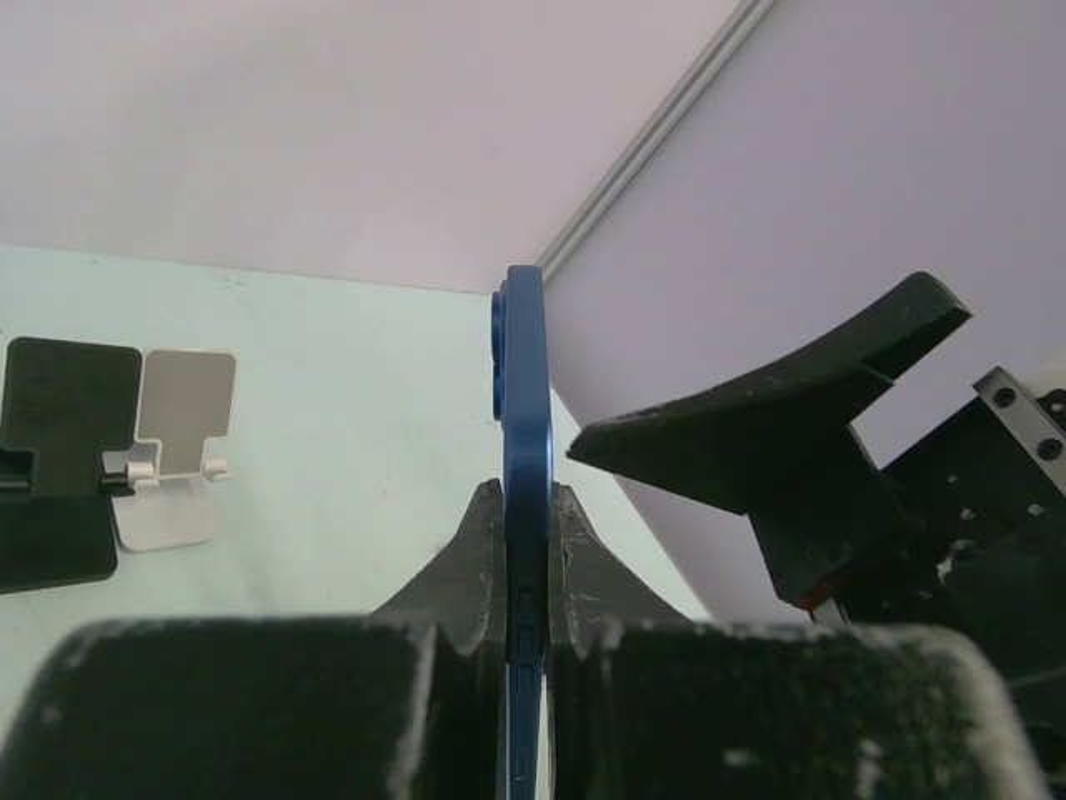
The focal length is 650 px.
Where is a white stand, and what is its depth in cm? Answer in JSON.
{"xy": [175, 447], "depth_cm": 45.4}
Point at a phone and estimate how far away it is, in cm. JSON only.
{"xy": [525, 382], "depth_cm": 11.5}
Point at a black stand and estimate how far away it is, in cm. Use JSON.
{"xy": [64, 450], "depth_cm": 39.1}
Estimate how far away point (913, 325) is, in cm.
19.0
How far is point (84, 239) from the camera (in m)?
0.582
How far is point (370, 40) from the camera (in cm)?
57.9
